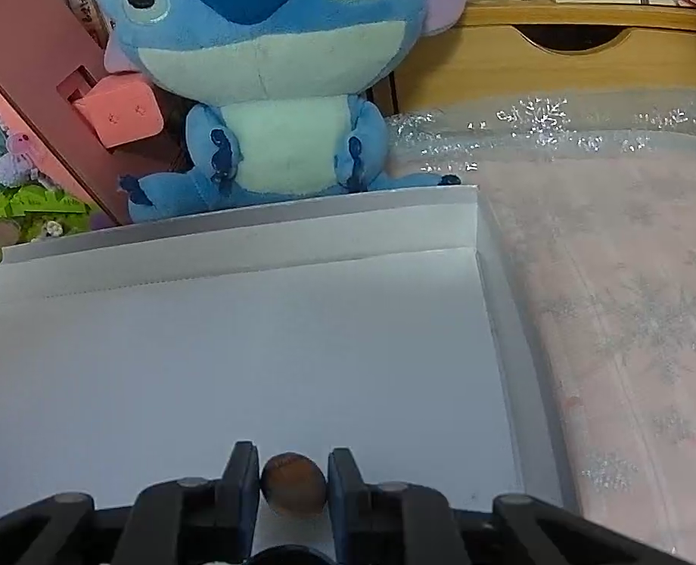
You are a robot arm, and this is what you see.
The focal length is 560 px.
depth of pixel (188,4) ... 206 mm.
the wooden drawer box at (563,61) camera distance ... 312 mm.
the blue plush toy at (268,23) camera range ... 209 mm.
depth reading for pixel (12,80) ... 231 mm.
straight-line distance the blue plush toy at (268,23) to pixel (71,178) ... 130 mm.
